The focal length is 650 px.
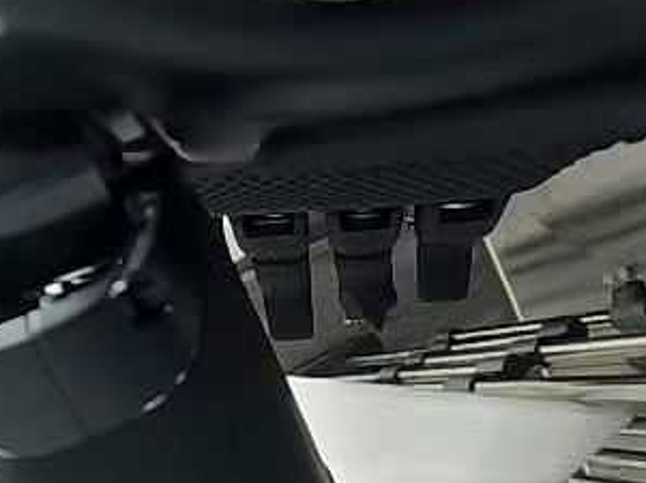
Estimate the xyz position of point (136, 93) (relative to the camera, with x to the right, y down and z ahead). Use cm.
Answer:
(-1.4, -1.1, 5.0)

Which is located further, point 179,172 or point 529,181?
point 529,181

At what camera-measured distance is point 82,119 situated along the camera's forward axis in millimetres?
52

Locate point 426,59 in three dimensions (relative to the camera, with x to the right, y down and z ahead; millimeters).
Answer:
(7, -13, 51)

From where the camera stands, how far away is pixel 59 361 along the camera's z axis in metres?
0.048

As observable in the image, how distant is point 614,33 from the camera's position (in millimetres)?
51

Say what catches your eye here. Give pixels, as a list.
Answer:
- plate [449,438]

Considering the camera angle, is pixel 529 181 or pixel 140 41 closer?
pixel 140 41

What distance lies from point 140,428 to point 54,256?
1.6 centimetres

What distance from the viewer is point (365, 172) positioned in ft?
0.261

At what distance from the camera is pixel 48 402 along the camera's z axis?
49 millimetres

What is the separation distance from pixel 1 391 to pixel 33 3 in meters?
0.028

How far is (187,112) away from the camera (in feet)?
0.173

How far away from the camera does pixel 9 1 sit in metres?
0.043

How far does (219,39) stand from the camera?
0.047 m

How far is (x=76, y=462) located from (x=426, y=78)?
41 millimetres
